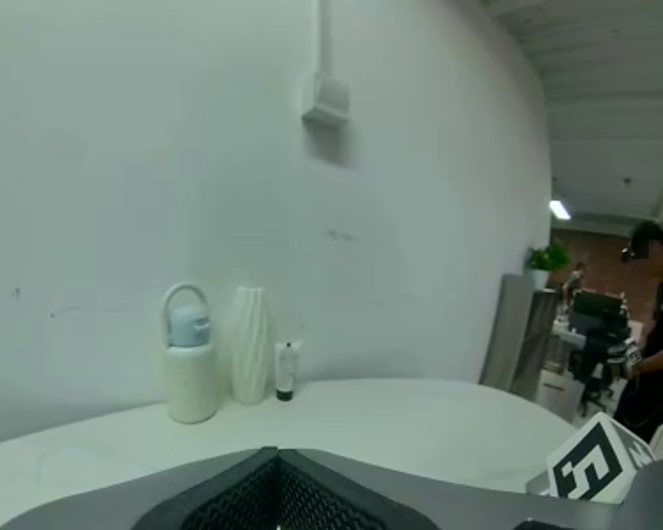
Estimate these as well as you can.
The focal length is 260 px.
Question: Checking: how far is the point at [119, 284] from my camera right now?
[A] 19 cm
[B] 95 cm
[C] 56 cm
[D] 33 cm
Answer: D

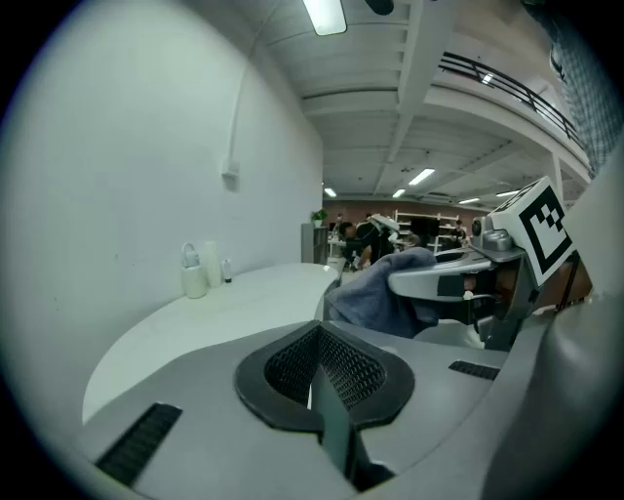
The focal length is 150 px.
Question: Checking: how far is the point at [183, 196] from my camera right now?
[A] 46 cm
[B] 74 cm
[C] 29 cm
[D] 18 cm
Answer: A

